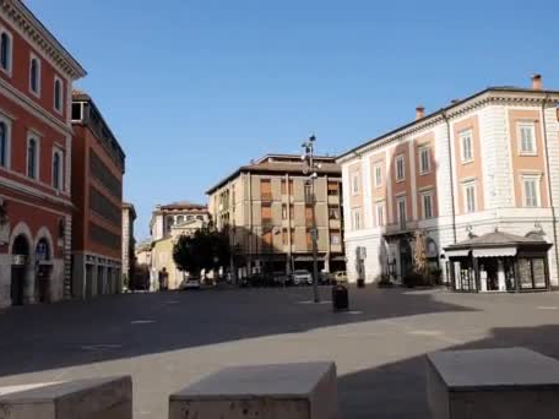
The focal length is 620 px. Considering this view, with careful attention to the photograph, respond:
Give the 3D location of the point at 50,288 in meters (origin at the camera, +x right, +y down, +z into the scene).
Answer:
(-12.71, 4.40, 35.05)

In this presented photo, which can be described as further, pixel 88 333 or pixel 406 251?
pixel 406 251

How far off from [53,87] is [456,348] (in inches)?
1241

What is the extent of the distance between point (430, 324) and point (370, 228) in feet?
138

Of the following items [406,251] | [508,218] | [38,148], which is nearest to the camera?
[38,148]

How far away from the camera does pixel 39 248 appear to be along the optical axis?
33550 millimetres

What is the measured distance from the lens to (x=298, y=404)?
3553mm

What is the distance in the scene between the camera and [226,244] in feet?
261

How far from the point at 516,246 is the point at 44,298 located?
1004 inches

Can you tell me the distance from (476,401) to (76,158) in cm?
4366

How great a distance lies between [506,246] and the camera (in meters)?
31.3

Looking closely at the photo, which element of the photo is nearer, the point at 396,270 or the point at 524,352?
the point at 524,352

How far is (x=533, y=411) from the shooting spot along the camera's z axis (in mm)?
3640

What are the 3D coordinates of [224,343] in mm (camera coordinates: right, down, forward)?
(-1069, 2639, 12279)

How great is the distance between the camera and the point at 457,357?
16.9ft

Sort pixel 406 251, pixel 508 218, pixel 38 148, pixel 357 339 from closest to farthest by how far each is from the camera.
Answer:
1. pixel 357 339
2. pixel 38 148
3. pixel 508 218
4. pixel 406 251

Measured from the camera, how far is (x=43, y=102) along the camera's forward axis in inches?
1358

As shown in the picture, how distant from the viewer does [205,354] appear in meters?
10.6

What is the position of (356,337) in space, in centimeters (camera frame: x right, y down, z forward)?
(158, 264, 1281)

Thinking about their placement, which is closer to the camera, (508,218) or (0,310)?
(0,310)

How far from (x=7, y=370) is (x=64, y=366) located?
0.79 metres

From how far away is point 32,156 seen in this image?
33151mm

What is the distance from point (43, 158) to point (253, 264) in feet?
150
